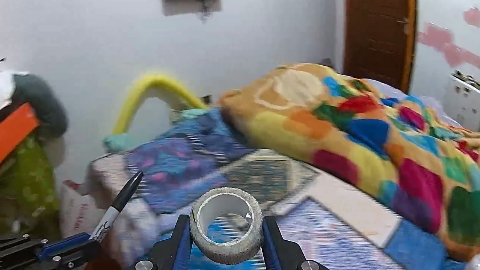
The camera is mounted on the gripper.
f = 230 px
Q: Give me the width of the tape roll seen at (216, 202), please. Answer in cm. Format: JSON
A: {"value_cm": 3.5}
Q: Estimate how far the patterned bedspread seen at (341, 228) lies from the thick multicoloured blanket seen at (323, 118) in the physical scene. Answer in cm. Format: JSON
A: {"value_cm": 37.2}
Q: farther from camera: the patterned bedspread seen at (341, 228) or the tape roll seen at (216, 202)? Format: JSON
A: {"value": "patterned bedspread"}
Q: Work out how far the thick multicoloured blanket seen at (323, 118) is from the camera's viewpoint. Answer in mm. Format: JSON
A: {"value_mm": 636}
